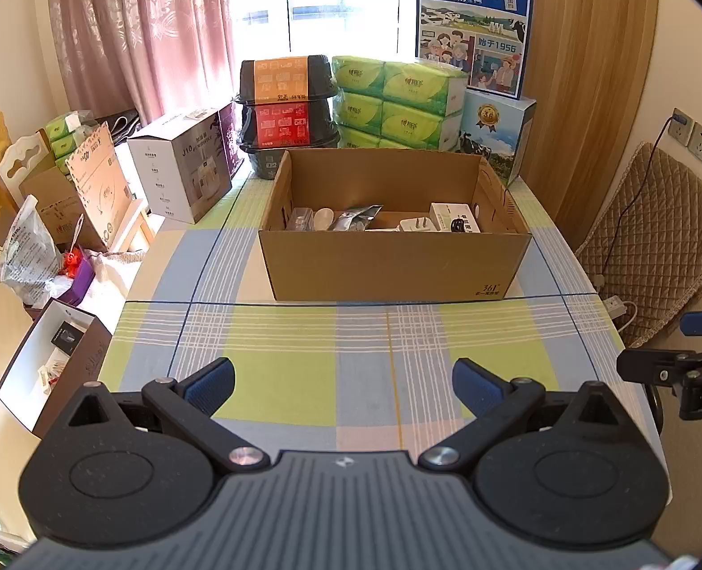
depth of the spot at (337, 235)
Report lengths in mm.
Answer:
366 mm
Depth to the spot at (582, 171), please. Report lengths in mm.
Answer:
795 mm
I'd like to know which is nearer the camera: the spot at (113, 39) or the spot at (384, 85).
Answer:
the spot at (384, 85)
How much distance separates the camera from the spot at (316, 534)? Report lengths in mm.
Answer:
41 mm
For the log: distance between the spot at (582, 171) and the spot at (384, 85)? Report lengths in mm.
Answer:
693 mm
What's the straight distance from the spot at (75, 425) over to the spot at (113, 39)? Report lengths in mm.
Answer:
1811 mm
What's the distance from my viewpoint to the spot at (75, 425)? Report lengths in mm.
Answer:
59 mm
